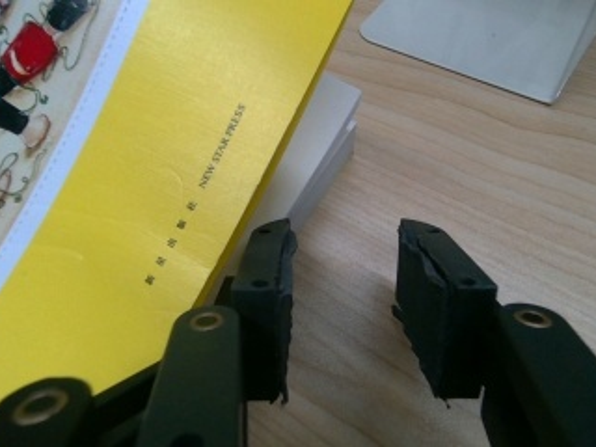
In camera coordinates, the point at (x=444, y=69) has a depth of 15.7 cm.
Depth comparison of the point at (x=399, y=43) and the point at (x=177, y=403): the farther is the point at (x=399, y=43).
Of the point at (x=487, y=157) and the point at (x=496, y=36), the lower depth value goes to the point at (x=487, y=157).
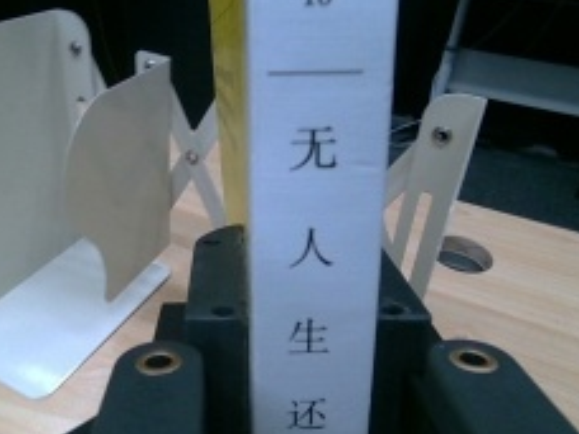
In camera coordinates, the point at (x=173, y=359) has a depth of 7.1 cm.
Depth comparison of the point at (x=107, y=305) and the point at (x=460, y=402): the farther is the point at (x=107, y=305).
Of the point at (x=92, y=315) and the point at (x=453, y=376), the lower depth value goes to the point at (x=453, y=376).
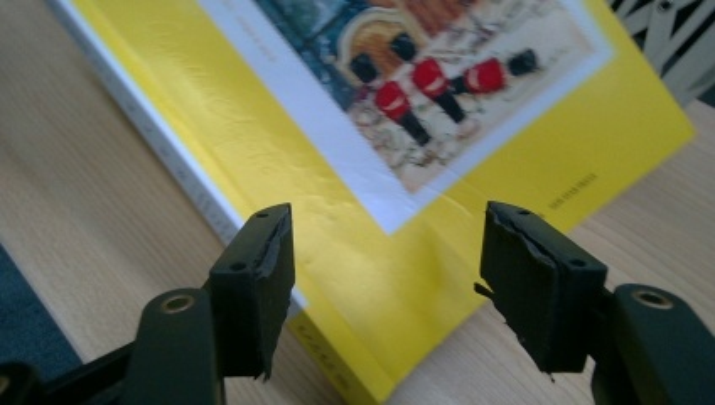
In camera coordinates, the point at (x=410, y=71) has a depth of 15.3 cm.
Depth comparison of the point at (x=540, y=338) and the point at (x=285, y=95): the farther is the point at (x=285, y=95).
Of the point at (x=353, y=88) and the point at (x=91, y=147), the lower depth value goes to the point at (x=353, y=88).
